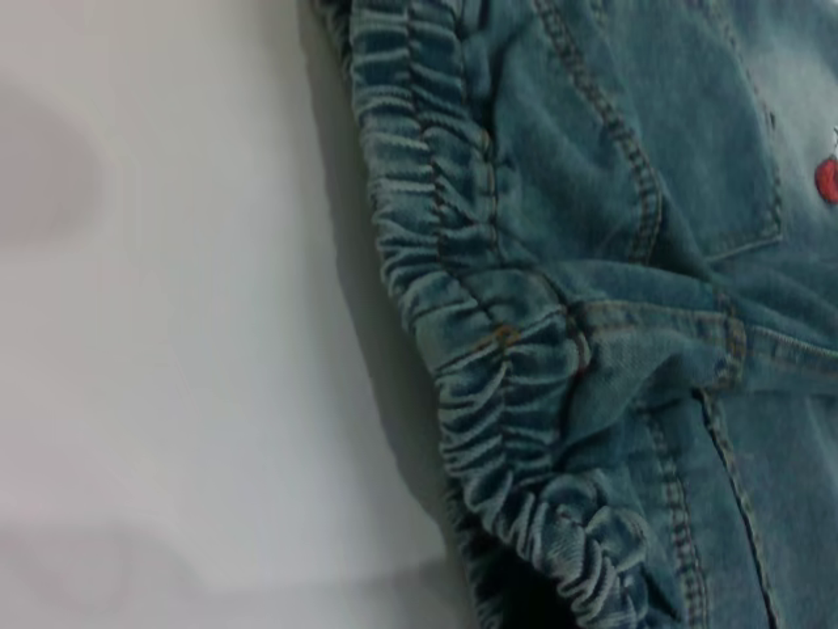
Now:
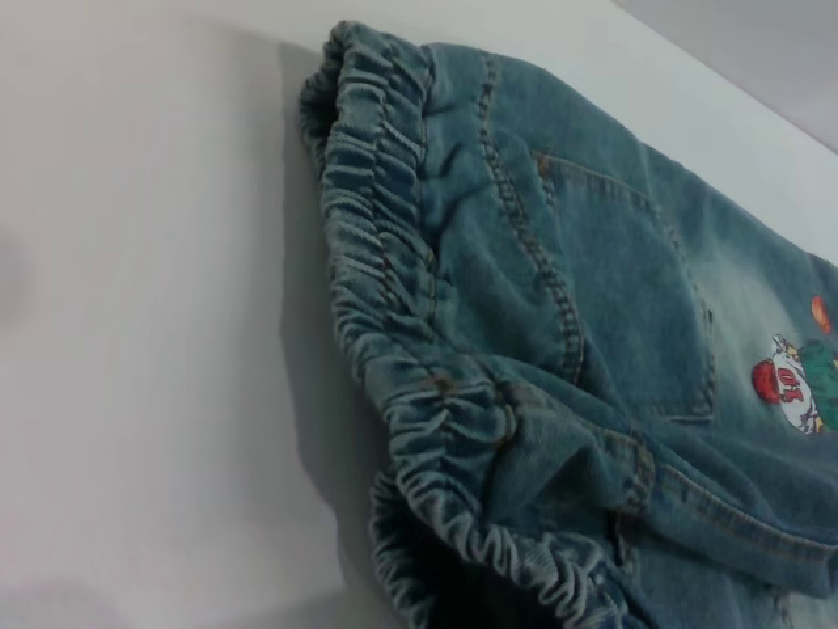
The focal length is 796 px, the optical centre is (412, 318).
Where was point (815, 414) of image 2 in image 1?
out of view
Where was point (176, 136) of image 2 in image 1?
out of view
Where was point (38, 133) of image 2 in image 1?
out of view
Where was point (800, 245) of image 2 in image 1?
out of view
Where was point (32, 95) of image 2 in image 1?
out of view
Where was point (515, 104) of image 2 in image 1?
out of view
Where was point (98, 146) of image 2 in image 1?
out of view
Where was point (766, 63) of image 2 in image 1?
out of view
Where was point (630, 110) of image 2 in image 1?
out of view
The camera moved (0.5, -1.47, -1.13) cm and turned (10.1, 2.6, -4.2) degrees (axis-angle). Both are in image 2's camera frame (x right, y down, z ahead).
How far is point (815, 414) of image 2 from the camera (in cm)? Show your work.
Same point in image 1: out of view, so can't triangulate
Estimated depth: about 48.8 cm
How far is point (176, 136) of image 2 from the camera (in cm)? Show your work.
Same point in image 1: out of view, so can't triangulate
Estimated depth: about 24.5 cm
